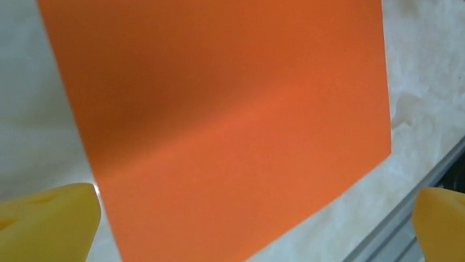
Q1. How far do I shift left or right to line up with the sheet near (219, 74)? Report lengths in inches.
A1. 0.7 in left.

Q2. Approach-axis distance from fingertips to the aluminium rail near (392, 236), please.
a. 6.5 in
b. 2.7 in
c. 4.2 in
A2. c

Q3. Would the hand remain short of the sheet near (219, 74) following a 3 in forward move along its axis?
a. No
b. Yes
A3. a

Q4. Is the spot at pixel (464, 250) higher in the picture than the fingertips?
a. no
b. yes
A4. a

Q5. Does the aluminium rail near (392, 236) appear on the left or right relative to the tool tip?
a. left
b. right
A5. b

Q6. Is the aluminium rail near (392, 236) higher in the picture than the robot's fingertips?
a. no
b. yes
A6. a

